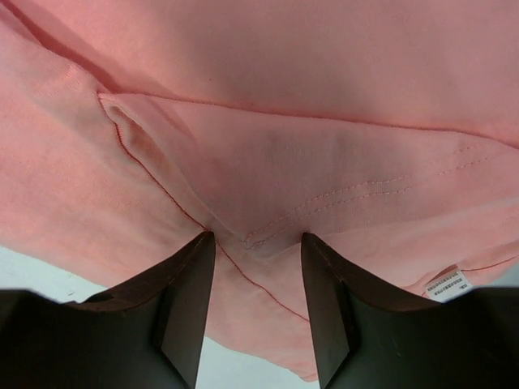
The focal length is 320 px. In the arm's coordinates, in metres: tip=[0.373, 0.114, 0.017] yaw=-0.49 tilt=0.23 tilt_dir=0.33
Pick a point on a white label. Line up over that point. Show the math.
White label: at (448, 287)
Spot straight below the gripper: (256, 237)
Offset right in the image ~ 0.118 m
Offset up in the image ~ -0.062 m
Image right, in the arm's axes = (cos(yaw), sin(yaw)) = (cos(-0.49), sin(-0.49)) = (0.882, -0.471)
Image up, in the arm's axes = (-sin(yaw), cos(yaw)) = (0.471, 0.882)
Move = offset right * image right + offset up * image up = 0.118 * (0.882, -0.471) + (-0.062) * (0.471, 0.882) = (0.075, -0.110) m
New position = tip + move = (0.373, 0.114) + (0.075, -0.110) = (0.448, 0.004) m
Distance to move = sqrt(0.075**2 + (-0.110)**2) = 0.133 m
Lined up before the move (within 0.02 m)? 0.133 >= 0.02, so no
